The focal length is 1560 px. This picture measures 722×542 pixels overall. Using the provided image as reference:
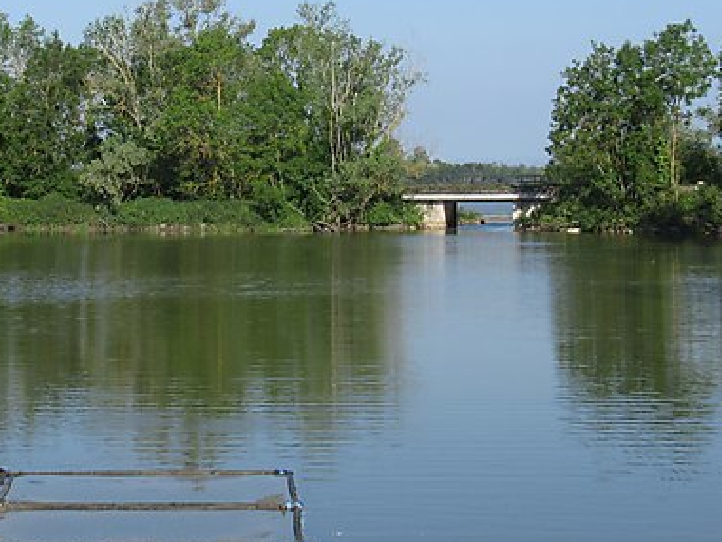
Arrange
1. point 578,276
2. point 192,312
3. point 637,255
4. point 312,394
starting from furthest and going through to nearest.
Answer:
point 637,255, point 578,276, point 192,312, point 312,394

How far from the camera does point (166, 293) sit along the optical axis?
43.3m

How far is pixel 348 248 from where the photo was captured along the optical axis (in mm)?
70269

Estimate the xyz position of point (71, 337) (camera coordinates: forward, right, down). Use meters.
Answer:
(31.80, -5.96, 1.38)

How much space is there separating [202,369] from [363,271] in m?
27.7

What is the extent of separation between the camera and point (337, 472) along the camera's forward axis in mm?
18094

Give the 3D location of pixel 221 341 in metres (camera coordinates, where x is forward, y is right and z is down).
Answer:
(31.30, -2.81, 1.42)

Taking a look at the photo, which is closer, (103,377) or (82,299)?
(103,377)

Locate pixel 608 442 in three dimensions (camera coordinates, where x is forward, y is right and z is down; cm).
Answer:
(2078, 321, 221)

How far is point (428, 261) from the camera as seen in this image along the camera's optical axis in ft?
200

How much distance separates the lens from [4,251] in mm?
64446

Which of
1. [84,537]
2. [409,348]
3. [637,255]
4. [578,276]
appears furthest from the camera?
[637,255]

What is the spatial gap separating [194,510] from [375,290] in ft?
100.0

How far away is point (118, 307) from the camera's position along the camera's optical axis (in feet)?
128

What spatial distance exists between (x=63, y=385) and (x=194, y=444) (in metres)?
5.96

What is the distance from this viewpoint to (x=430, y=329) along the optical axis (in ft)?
114

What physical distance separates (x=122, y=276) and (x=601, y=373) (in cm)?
2557

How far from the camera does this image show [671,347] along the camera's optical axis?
31.3 metres

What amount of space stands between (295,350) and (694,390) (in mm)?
7987

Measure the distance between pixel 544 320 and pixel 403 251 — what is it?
99.9ft

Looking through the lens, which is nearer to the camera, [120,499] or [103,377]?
[120,499]

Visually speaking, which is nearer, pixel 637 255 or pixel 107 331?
pixel 107 331

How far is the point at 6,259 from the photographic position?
58.8 meters
